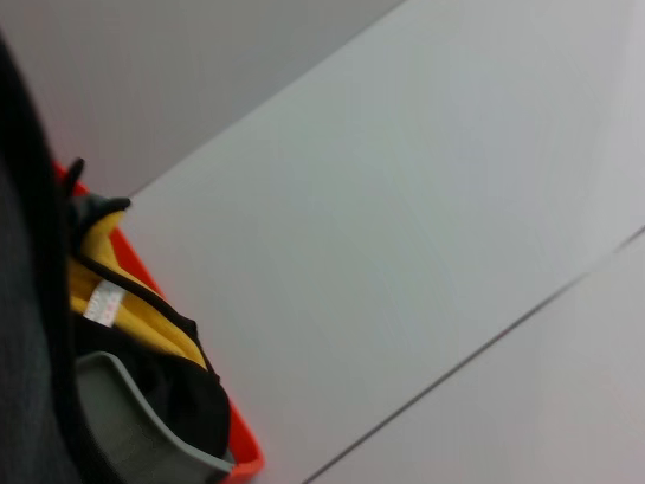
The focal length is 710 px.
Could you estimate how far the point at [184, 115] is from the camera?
around 77.4 cm
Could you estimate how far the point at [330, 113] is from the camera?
around 78.6 cm
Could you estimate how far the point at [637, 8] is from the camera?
around 74.7 cm
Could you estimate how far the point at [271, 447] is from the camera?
around 64.7 cm
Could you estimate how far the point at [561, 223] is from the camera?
around 66.4 cm
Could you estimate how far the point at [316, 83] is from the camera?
around 80.9 cm
